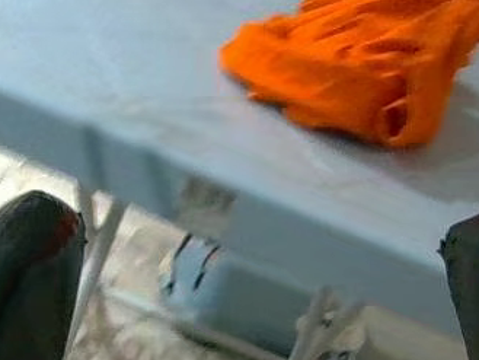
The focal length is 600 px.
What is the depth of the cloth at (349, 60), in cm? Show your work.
Real size ≈ 16.8 cm
Edge pixels: (223, 64), (466, 58)
Size in the image = √((466 - 223)² + (64 - 58)²) = 243 px
Depth = focal length · real size / size in the image = 600 · 16.8 / 243 = 41.5 cm
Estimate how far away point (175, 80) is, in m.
0.408
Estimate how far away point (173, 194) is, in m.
0.311
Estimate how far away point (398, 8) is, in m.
0.457
